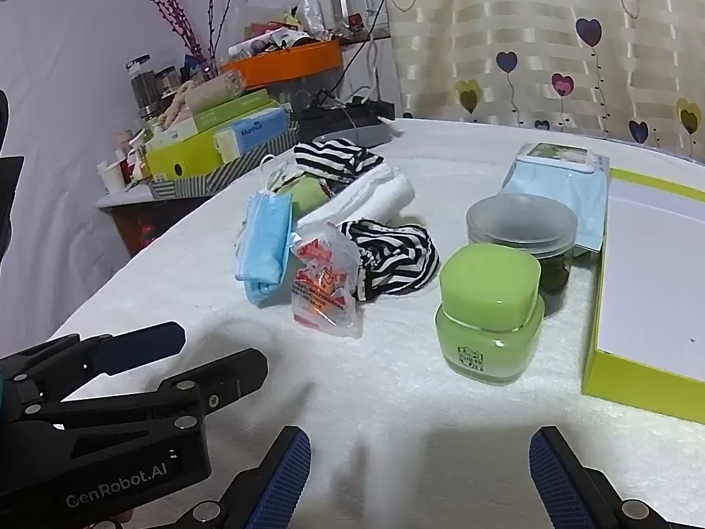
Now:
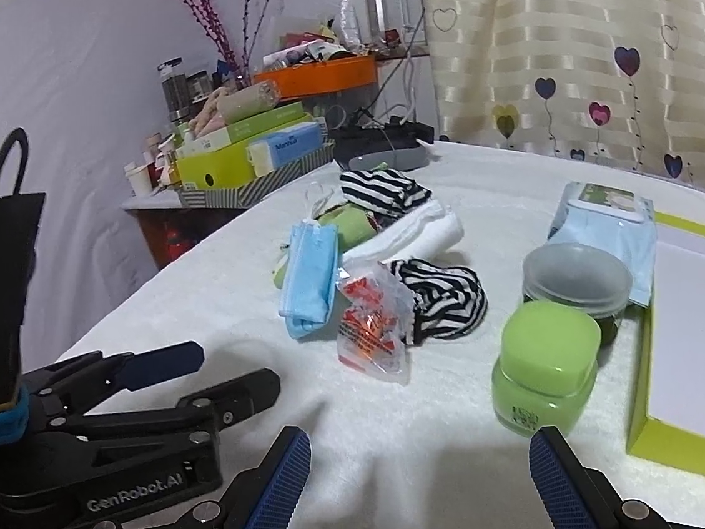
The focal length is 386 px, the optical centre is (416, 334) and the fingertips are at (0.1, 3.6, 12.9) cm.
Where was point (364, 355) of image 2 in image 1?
[316, 311]
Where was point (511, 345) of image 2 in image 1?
[449, 283]
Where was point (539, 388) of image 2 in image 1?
[482, 325]
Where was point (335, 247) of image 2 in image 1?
[289, 214]
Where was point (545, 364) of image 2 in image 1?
[484, 298]
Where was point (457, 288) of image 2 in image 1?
[408, 245]
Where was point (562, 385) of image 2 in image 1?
[504, 319]
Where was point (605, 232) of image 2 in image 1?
[553, 183]
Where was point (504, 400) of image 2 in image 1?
[449, 341]
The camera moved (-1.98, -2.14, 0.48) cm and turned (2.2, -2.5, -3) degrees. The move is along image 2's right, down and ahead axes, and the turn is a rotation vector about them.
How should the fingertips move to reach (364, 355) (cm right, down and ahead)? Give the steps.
Same point in image 1: (316, 311)
Lens distortion: small
With the camera's turn undone = (316, 311) rotated by (-2.2, 2.5, 3) degrees = (335, 321)
Disparity in y = 321 - 355 = -34 px
Pixels from centre = 321 - 334 = -13 px
Depth = (focal length * move down - pixels from centre * move ahead) / disparity = (386 * (-2.14) - (-13) * 0.48) / (-34) = (-826.04 - (-6.24)) / (-34) = -819.8 / (-34) = 24.1 cm
Right of the camera = (x - centre x) * depth / focal length = (364 - 416) * 24.1 / 386 = -3.2 cm
Down from the camera = (y - centre y) * depth / focal length = (355 - 334) * 24.1 / 386 = 1.3 cm
From the fingertips = (right, down, depth) - fingertips = (-3.2, 1.3, 24.1) - (0.1, 3.6, 12.9) = (-3.3, -2.3, 11.2) cm
Between the fingers? no
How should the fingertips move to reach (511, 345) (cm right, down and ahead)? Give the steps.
Same point in image 1: (449, 283)
Lens distortion: small
With the camera's turn undone = (449, 283) rotated by (-2.2, 2.5, 3) degrees = (468, 300)
Disparity in y = 300 - 345 = -45 px
Pixels from centre = 300 - 334 = -34 px
Depth = (focal length * move down - pixels from centre * move ahead) / disparity = (386 * (-2.14) - (-34) * 0.48) / (-45) = (-826.04 - (-16.32)) / (-45) = -809.72 / (-45) = 18.0 cm
Right of the camera = (x - centre x) * depth / focal length = (511 - 416) * 18.0 / 386 = 4.4 cm
Down from the camera = (y - centre y) * depth / focal length = (345 - 334) * 18.0 / 386 = 0.5 cm
From the fingertips = (right, down, depth) - fingertips = (4.4, 0.5, 18.0) - (0.1, 3.6, 12.9) = (4.3, -3.1, 5.1) cm
Between the fingers? no
